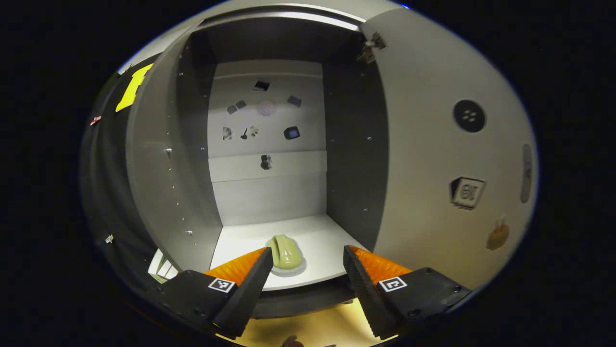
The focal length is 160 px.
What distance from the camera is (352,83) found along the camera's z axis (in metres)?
0.280

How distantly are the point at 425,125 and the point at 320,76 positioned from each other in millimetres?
401

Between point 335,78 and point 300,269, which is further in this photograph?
point 335,78

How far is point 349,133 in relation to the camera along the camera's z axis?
337 millimetres

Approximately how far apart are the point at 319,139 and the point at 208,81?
0.392 meters

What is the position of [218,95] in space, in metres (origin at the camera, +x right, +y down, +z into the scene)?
(-0.253, -0.266, 0.335)

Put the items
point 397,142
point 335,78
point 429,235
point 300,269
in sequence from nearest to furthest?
1. point 429,235
2. point 397,142
3. point 300,269
4. point 335,78

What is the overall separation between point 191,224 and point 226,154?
0.242m

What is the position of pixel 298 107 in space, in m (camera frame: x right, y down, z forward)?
(-0.023, -0.229, 0.410)

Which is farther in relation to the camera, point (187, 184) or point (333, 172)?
point (333, 172)

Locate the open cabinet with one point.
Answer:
[168, 159]

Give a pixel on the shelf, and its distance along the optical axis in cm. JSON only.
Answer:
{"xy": [332, 235], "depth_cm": 38.3}

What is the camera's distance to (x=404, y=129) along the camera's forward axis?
7.11 inches

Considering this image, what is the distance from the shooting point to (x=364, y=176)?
12.10 inches

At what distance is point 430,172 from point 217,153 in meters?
0.470

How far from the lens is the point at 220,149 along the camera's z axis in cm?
37.6

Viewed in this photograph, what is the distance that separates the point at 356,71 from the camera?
251 mm

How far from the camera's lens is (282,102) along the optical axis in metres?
0.395

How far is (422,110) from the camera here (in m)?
0.140
